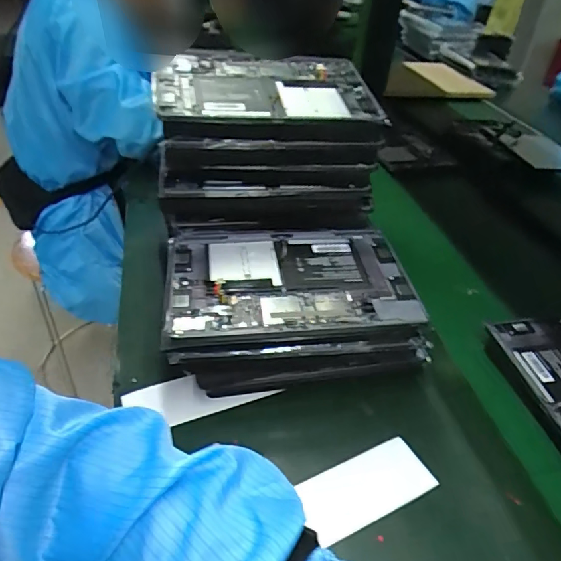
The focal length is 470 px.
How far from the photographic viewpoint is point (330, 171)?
562 millimetres

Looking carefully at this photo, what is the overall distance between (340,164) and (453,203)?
0.395 m

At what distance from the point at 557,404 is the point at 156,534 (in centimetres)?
42.7

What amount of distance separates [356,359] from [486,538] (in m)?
0.195

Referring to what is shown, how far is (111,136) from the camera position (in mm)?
819

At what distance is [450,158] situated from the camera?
3.347ft

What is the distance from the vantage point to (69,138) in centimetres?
86.2

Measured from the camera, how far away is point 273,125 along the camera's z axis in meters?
0.509

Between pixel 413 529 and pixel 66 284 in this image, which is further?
pixel 66 284

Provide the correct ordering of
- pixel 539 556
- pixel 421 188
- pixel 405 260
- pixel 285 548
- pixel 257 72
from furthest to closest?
pixel 421 188
pixel 405 260
pixel 257 72
pixel 539 556
pixel 285 548

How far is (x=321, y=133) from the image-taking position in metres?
0.527

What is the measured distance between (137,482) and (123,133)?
0.684m

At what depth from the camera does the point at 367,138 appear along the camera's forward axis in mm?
542

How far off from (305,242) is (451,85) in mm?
1149

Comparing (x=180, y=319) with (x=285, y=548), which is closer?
(x=285, y=548)

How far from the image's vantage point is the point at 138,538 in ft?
0.818

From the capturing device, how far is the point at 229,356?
45.4 centimetres

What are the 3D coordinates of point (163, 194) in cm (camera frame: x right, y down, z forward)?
(-13.3, -9.8, 54.1)

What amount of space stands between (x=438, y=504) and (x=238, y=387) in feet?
0.733

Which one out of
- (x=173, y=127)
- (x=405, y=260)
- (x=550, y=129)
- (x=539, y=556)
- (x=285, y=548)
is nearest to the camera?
(x=285, y=548)

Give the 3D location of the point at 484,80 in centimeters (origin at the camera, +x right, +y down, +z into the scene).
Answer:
(65.8, -64.2, 151.8)

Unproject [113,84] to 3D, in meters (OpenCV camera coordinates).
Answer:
(-0.261, -0.306, 0.747)

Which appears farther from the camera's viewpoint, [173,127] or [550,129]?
[550,129]
